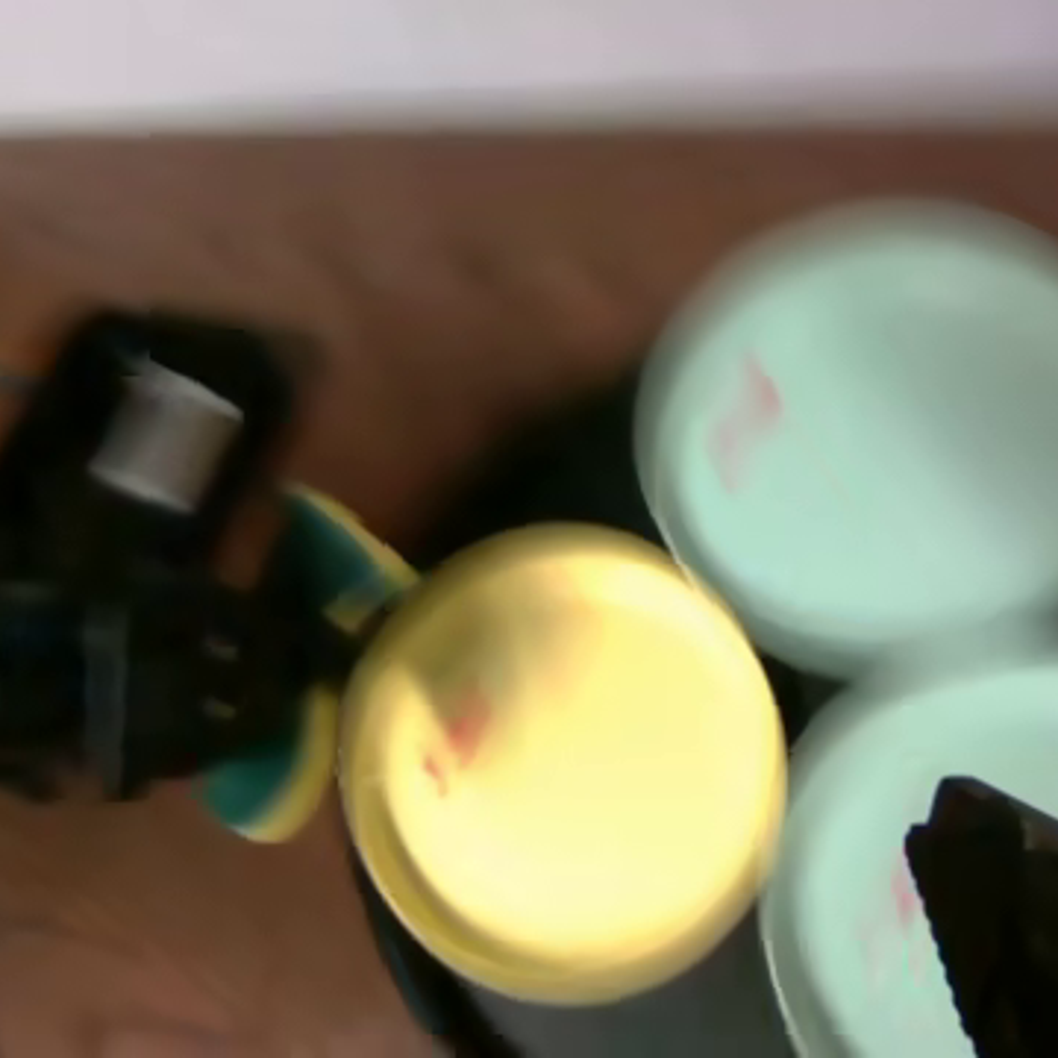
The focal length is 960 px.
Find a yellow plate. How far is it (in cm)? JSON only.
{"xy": [559, 733], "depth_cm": 40.7}
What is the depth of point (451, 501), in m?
0.478
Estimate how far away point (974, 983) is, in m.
0.080
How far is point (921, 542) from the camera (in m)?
0.366
